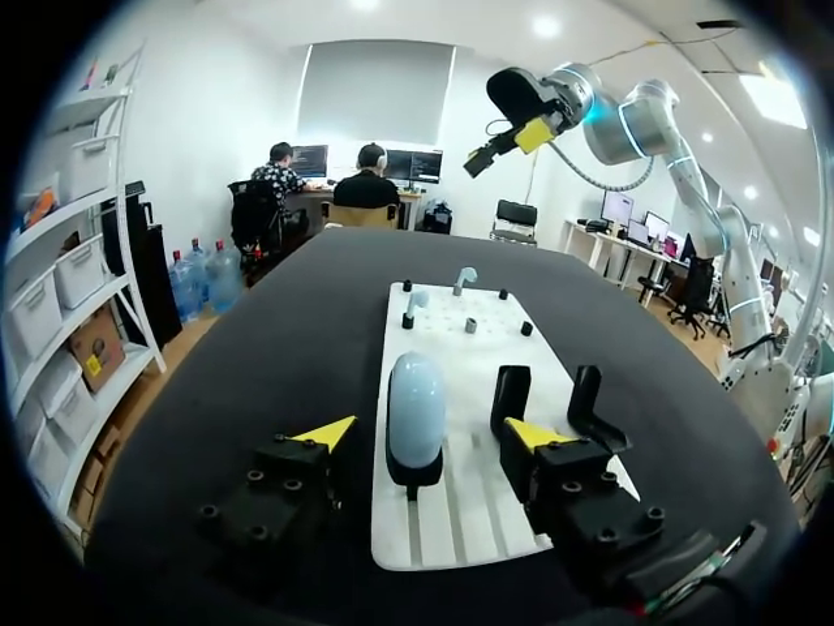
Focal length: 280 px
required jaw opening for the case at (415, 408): 2.5 cm.
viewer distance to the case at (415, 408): 10.5 cm.
